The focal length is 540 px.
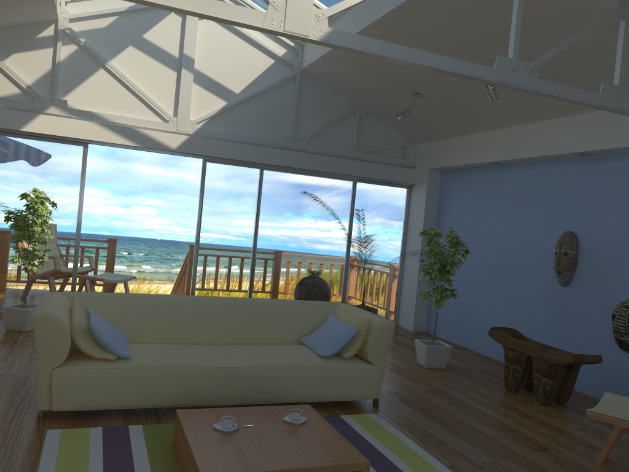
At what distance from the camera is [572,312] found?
5175 millimetres

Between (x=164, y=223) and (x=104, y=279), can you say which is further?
(x=164, y=223)

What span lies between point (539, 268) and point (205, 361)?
12.1 ft

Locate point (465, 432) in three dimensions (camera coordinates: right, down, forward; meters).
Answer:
(1.02, 1.33, 3.69)

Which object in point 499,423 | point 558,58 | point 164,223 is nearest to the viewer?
point 499,423

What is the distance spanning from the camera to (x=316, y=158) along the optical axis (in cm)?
700

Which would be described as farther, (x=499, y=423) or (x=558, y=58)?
(x=558, y=58)

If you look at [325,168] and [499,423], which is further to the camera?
[325,168]

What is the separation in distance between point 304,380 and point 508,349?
7.05 ft

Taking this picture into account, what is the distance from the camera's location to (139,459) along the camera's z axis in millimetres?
2815

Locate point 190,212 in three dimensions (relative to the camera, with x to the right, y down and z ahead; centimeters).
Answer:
(-296, -55, 1294)

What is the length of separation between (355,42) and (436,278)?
297 cm

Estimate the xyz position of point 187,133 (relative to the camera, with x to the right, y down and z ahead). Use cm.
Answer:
(-150, -120, 641)

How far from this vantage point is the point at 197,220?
21.4ft

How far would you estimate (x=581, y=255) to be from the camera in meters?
5.14

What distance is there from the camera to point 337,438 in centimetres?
283

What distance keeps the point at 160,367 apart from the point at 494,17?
3.58 m

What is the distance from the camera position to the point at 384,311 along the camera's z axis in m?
7.63

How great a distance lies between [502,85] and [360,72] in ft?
10.6

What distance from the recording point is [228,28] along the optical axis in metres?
6.59

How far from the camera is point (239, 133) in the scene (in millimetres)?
6707

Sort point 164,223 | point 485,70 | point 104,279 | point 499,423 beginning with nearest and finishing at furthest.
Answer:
point 485,70 → point 499,423 → point 104,279 → point 164,223

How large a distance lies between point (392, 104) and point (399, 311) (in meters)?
2.87
